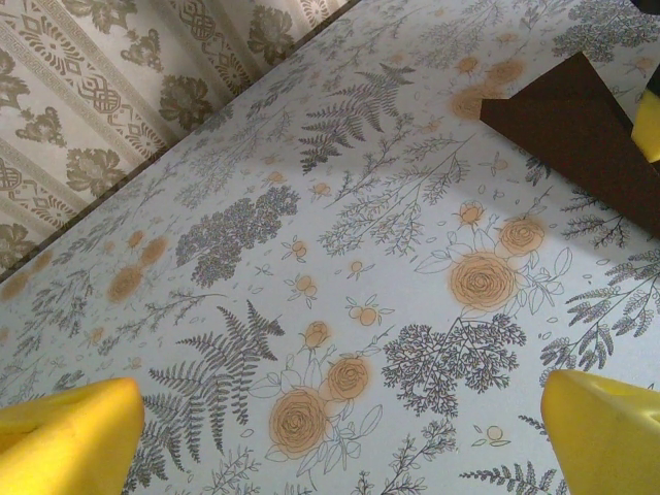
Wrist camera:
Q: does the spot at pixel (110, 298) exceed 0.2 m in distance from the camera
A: yes
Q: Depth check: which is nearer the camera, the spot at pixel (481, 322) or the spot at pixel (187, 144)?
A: the spot at pixel (481, 322)
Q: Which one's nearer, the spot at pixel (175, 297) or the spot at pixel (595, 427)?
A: the spot at pixel (595, 427)
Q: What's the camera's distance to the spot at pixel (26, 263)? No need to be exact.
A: 0.51 m
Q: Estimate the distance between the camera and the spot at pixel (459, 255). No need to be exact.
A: 0.27 m
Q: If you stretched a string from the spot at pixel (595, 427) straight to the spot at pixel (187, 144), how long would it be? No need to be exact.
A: 0.50 m
